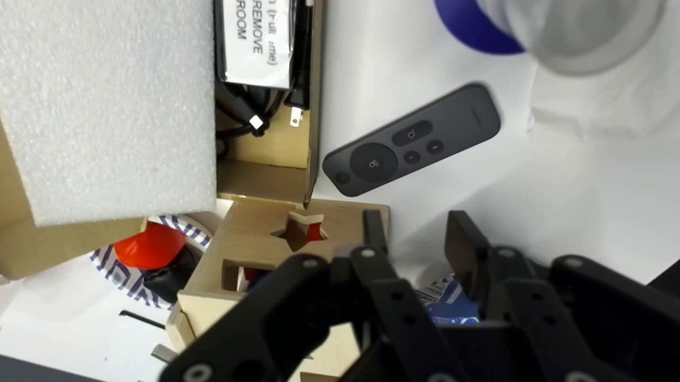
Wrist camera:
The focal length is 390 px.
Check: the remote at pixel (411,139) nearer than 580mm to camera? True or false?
True
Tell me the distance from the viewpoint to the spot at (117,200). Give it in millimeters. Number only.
269
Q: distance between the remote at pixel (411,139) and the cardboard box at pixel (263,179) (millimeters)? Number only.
125
